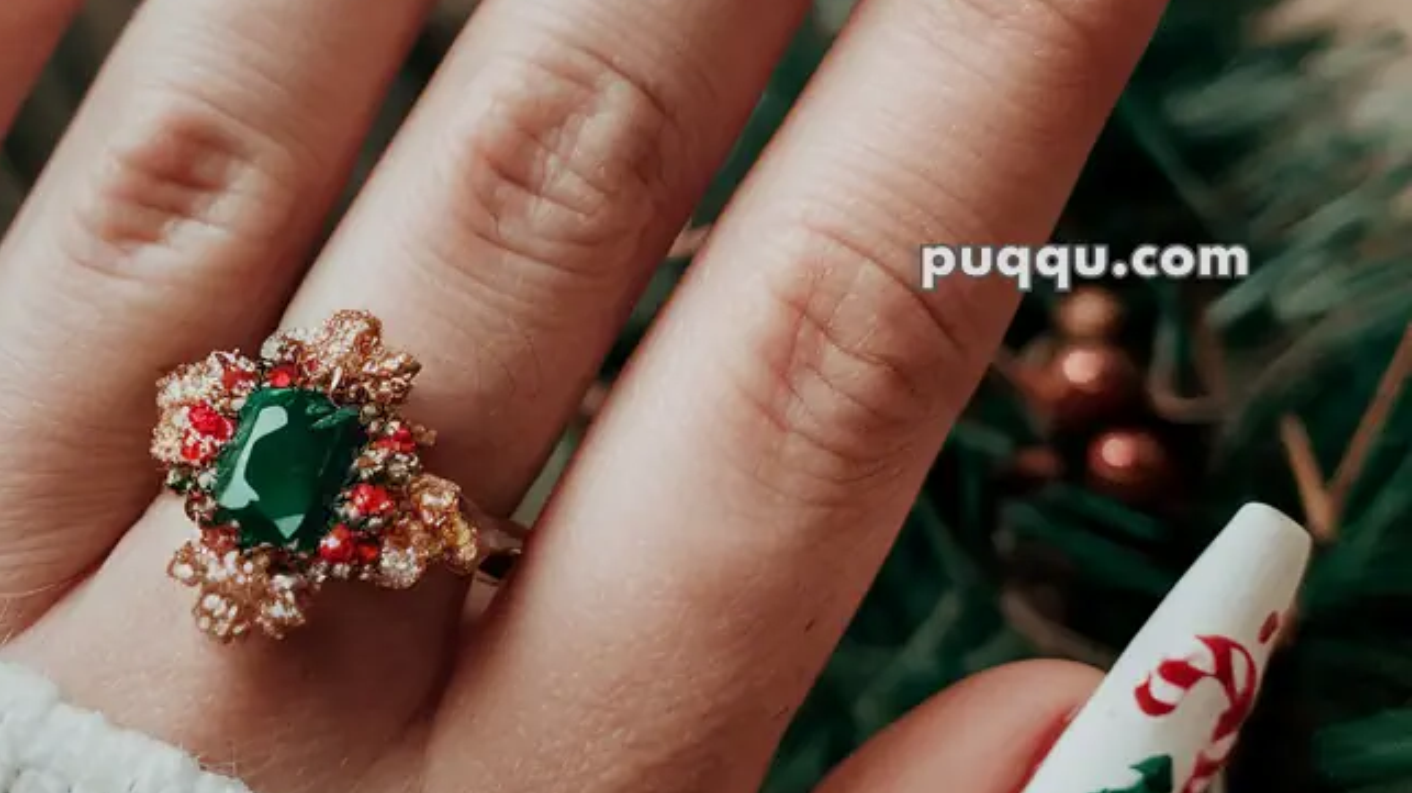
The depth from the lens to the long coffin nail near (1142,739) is 14.9cm.
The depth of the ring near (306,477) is 14.3cm.
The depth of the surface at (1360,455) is 14.9cm.
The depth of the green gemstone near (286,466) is 14.3cm.
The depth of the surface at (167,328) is 16.0cm.
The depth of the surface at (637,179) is 15.7cm.
